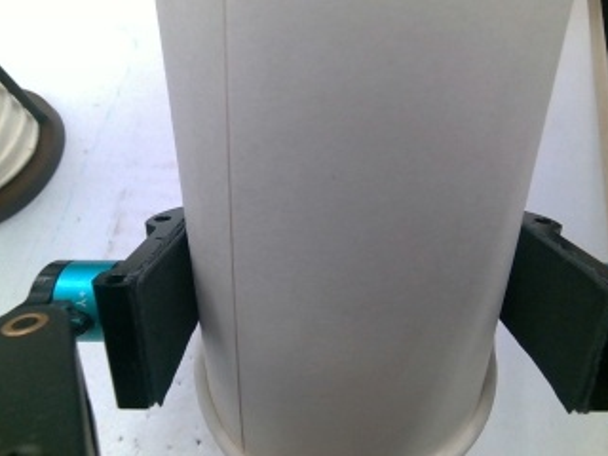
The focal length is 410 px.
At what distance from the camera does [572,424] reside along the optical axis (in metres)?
0.17

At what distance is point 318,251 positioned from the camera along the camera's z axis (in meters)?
0.06

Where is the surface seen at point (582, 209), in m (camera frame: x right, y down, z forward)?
(0.141, -0.009, 0.206)

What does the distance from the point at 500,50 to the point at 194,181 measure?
0.04 meters

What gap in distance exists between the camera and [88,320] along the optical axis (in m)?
0.07

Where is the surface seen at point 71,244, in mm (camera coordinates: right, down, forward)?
(-138, 10, 246)

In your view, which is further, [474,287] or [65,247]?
[65,247]

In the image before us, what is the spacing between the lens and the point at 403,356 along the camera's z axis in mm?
68

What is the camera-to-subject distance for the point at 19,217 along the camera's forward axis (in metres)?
0.26

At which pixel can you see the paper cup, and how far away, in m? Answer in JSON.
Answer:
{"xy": [363, 190], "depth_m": 0.055}

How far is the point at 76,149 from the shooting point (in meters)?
0.27

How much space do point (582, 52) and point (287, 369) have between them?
27.6 centimetres

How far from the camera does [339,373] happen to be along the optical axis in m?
0.07

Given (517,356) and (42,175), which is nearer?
(517,356)

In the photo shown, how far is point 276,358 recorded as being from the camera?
0.07m

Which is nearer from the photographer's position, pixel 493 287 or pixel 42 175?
pixel 493 287

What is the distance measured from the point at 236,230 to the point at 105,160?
240 millimetres

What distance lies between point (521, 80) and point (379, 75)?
0.78 inches
